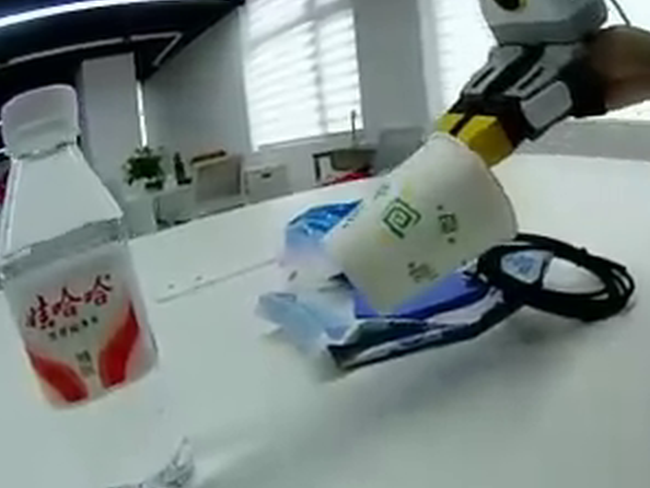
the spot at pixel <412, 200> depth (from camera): 22 cm
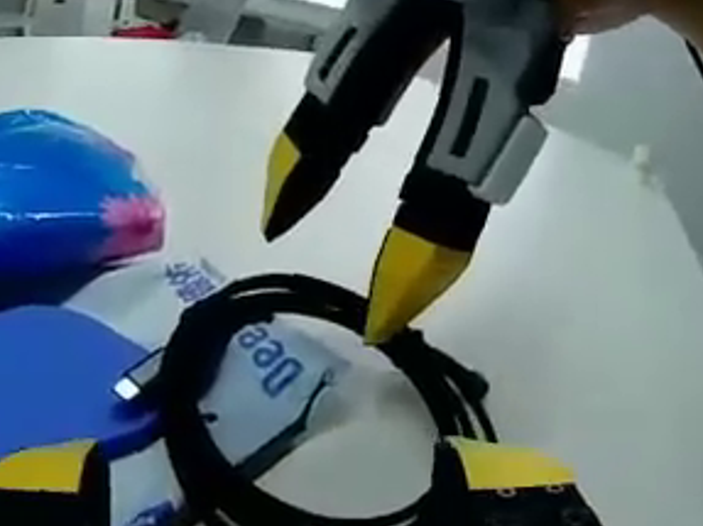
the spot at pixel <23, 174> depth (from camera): 19 cm
